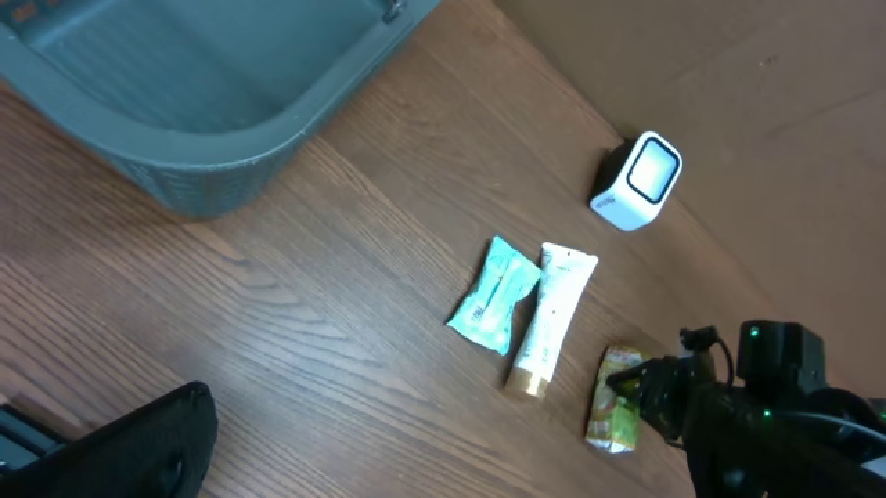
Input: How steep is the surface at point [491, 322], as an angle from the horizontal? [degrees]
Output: 11
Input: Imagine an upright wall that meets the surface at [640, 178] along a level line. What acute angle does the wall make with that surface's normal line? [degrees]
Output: 18
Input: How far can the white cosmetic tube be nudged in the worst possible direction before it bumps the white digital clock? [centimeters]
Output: 9
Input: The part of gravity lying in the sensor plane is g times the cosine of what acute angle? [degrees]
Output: 62
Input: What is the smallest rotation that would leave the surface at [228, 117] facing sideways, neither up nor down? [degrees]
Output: 90
